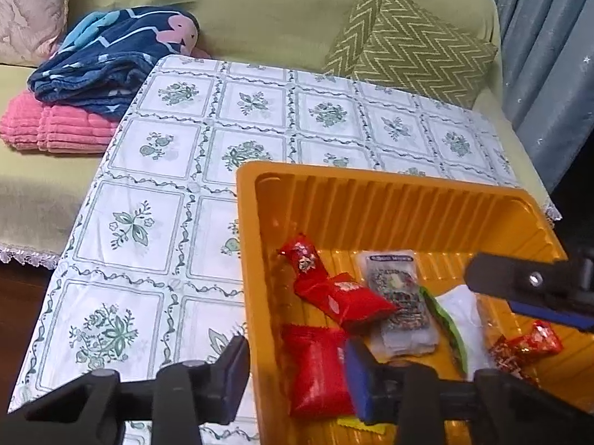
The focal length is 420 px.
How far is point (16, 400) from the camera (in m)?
0.200
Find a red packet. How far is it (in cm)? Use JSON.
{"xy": [321, 393], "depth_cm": 22.9}
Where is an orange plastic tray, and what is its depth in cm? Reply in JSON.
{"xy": [349, 210], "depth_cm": 31.7}
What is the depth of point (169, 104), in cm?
42.0
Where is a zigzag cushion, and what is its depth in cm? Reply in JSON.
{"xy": [416, 52], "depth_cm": 94.8}
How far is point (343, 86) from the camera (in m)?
0.518
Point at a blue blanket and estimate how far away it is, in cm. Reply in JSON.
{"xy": [104, 60], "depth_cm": 71.8}
